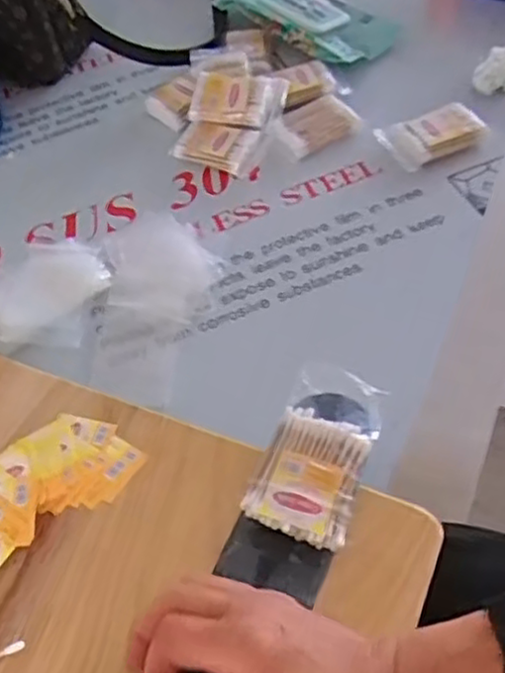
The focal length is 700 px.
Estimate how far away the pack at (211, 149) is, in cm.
70.6
